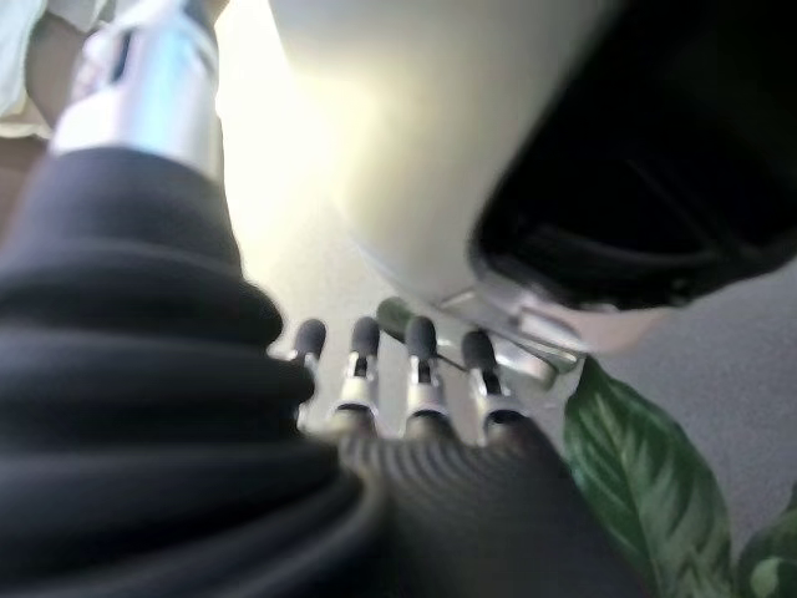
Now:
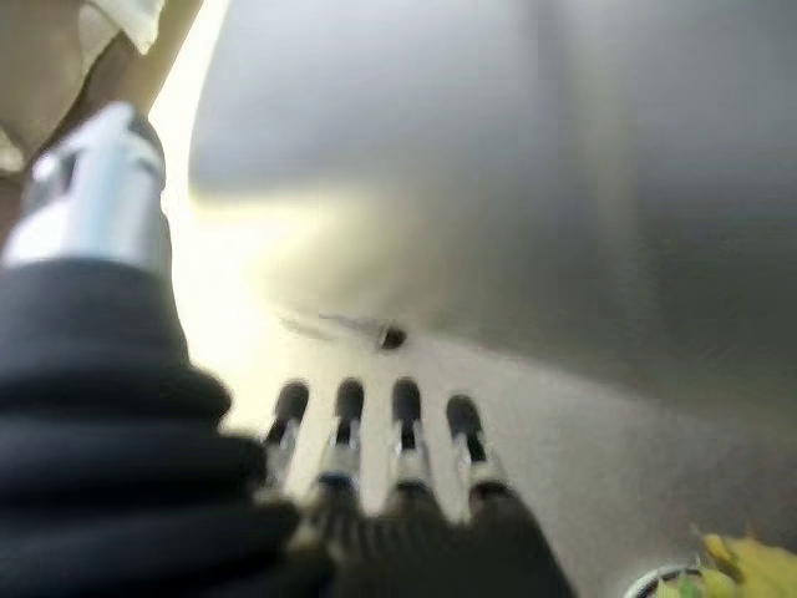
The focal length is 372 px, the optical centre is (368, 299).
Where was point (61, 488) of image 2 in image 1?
on the gripper
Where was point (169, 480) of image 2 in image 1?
on the gripper
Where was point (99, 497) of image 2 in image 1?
on the gripper
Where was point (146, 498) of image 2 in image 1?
on the gripper
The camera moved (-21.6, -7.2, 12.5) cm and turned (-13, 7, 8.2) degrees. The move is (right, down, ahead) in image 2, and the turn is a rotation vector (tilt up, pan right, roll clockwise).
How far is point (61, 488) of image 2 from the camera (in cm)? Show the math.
Match in image 1: it moves with the camera, so can't triangulate
Estimated depth ~ 4.1 cm
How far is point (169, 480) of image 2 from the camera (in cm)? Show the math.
Match in image 1: it moves with the camera, so can't triangulate
Estimated depth ~ 4.8 cm
